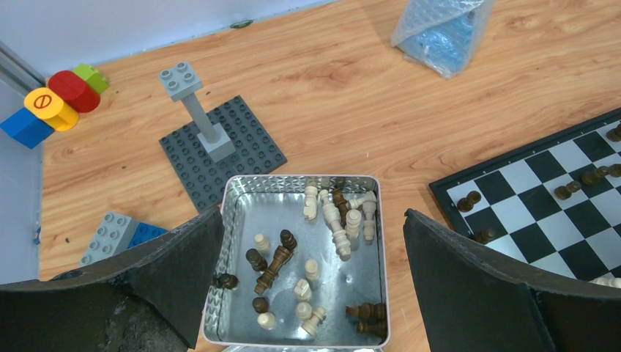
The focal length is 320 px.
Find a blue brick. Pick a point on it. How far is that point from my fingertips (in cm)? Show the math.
Where the fingertips would meet: pixel (313, 216), depth ≈ 14.9 cm
Blue brick: pixel (22, 126), depth ≈ 41.5 cm
Forward = object depth - fingertip depth = 41.5 - 14.9 = 26.6 cm
Right of the fingertips ≈ -38.8 cm
Down from the fingertips ≈ -8.7 cm
Total distance = √(forward² + right² + down²) = √(26.6² + (-38.8)² + (-8.7)²) = 47.8 cm
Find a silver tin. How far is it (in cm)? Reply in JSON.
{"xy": [263, 198], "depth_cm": 39.3}
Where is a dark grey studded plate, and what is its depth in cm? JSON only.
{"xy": [257, 158], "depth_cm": 41.2}
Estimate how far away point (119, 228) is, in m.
0.35
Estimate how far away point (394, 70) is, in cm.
47.1
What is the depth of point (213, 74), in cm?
48.3
